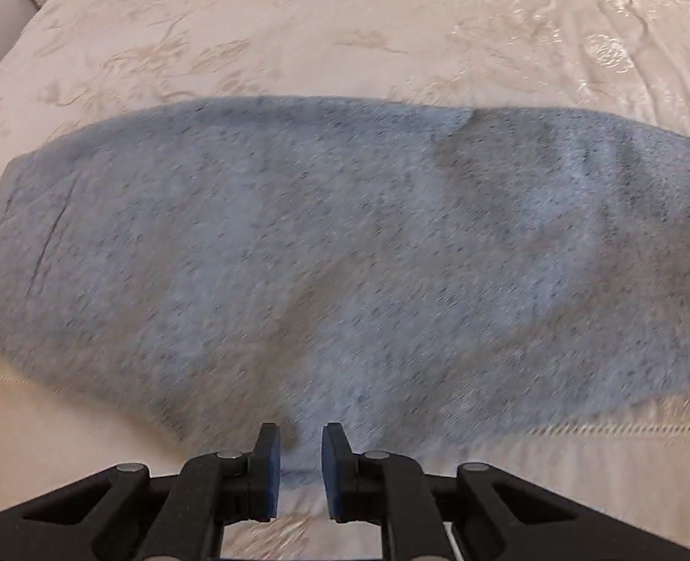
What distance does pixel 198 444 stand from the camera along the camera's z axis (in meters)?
0.199

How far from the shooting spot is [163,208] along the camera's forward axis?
260 mm

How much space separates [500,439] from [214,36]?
1.306 feet

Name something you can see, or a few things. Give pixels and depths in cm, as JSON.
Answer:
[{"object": "cream bedspread", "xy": [294, 21], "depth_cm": 36.5}]

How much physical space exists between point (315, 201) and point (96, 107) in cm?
24.5

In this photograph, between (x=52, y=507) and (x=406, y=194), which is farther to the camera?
(x=406, y=194)

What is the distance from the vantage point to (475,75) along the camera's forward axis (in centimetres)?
30.1

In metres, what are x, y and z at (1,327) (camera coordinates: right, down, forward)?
(-0.232, 0.025, 0.245)

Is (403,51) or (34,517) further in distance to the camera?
(403,51)

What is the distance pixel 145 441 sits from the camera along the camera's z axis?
0.204 meters

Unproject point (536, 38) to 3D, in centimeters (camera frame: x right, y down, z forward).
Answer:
(16.3, -20.5, 32.1)

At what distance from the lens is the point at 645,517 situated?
6.44 inches

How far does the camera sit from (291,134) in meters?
0.284

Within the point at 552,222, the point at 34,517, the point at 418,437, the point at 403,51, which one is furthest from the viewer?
the point at 403,51

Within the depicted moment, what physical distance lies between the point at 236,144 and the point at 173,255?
0.086 m

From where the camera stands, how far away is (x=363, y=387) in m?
0.208

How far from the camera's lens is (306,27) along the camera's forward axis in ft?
1.170

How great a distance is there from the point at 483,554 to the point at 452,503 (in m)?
0.020
